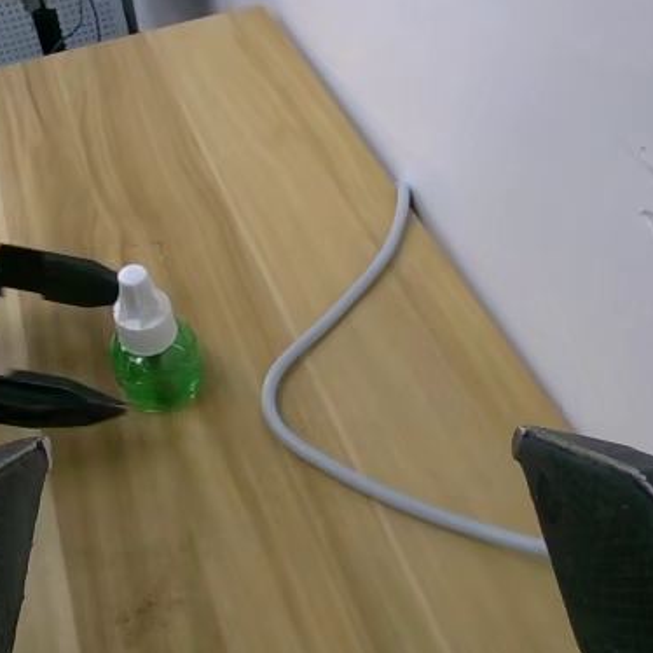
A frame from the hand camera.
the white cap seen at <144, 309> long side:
44 mm
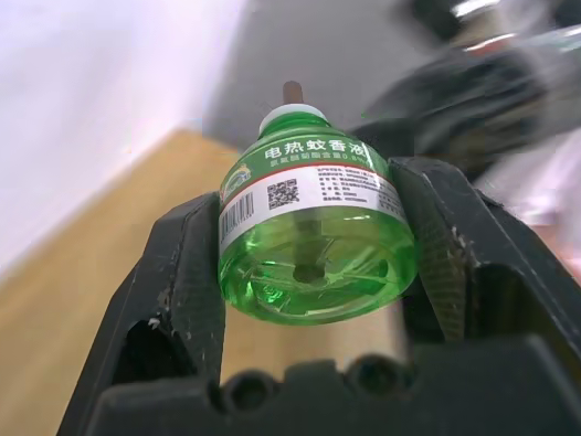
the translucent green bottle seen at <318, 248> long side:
54 mm
